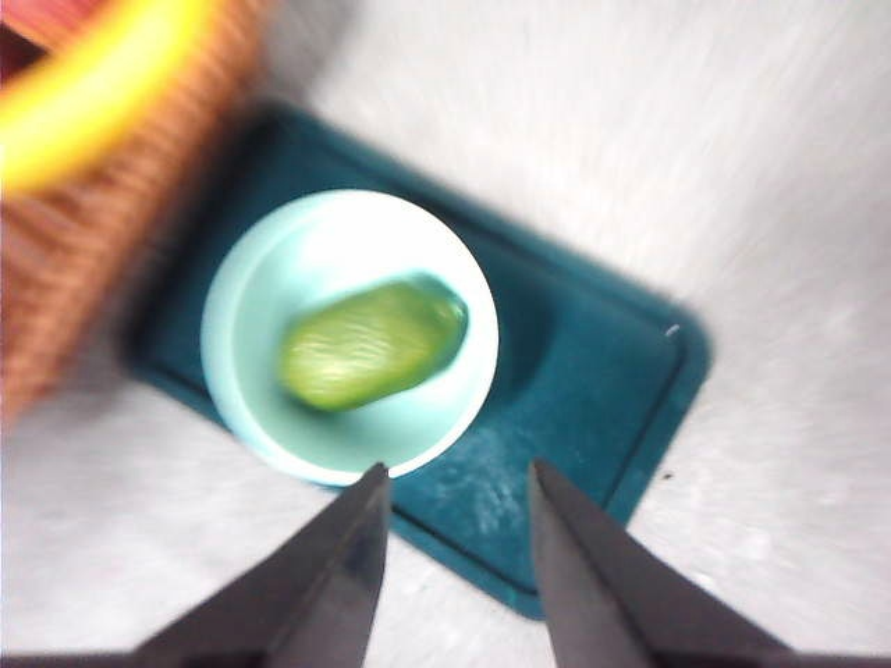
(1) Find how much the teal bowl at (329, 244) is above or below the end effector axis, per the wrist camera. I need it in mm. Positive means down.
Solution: -6
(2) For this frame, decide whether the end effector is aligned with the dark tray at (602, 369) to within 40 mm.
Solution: no
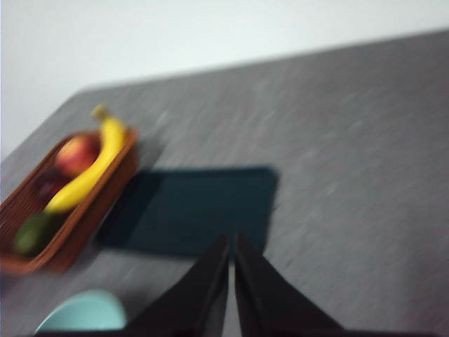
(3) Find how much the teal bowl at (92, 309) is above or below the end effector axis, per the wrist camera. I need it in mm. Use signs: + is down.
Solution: 207
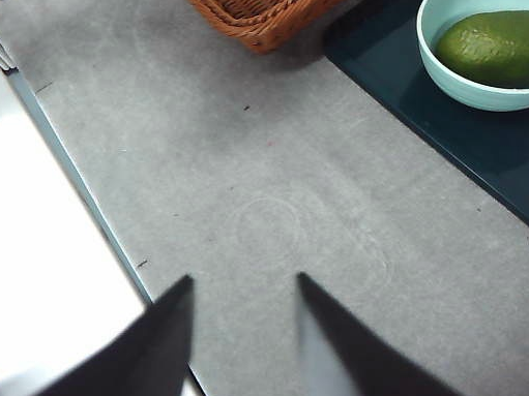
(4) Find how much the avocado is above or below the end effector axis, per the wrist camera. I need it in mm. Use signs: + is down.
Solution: -38
